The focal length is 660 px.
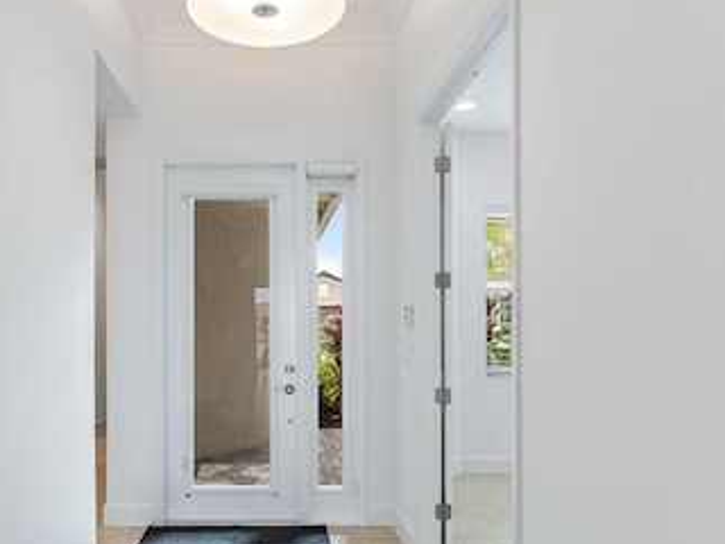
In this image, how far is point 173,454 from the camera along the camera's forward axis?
13.7 feet

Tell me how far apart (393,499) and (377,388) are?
73 cm

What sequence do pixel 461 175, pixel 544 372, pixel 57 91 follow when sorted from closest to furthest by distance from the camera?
pixel 544 372
pixel 57 91
pixel 461 175

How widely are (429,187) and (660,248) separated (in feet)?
7.85

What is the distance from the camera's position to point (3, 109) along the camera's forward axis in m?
2.03

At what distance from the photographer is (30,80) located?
2276mm

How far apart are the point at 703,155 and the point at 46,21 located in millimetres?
2266

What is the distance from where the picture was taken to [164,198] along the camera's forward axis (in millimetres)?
4224

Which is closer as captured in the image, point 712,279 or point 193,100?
point 712,279

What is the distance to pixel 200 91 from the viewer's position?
4.29 m

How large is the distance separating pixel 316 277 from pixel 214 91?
1387 millimetres

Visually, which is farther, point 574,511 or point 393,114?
point 393,114

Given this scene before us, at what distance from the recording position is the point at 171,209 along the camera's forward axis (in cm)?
425

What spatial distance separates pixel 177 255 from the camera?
4.27 metres

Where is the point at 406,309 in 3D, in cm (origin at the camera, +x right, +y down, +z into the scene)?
(24, 23, 403)

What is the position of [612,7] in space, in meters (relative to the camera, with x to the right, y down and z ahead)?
(0.58, -0.63, 1.73)

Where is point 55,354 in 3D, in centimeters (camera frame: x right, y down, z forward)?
(-123, 33, 248)

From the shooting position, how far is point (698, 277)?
4.47ft

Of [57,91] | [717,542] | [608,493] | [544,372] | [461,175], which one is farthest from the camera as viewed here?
[461,175]

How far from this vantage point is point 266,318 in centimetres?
433

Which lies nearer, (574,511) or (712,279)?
(712,279)

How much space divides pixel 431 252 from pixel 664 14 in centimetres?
234

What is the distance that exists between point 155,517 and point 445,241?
2538 millimetres
